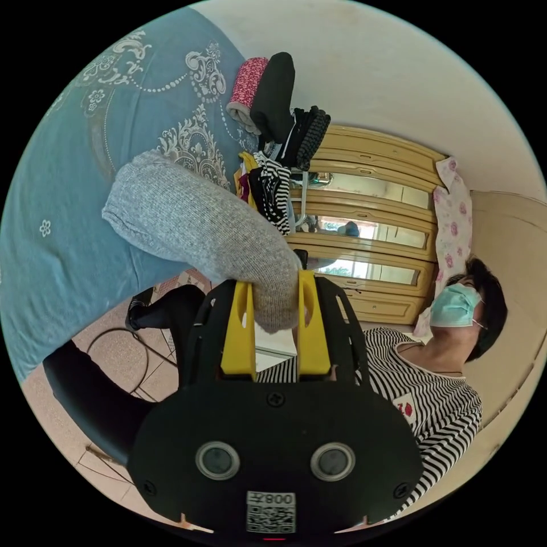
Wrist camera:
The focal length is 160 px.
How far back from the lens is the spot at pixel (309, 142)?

approximately 0.771 meters

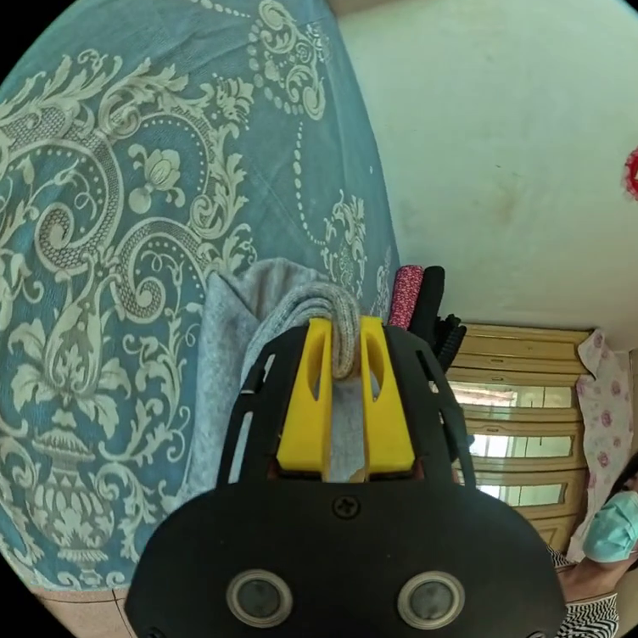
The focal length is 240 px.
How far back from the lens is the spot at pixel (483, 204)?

approximately 0.790 meters

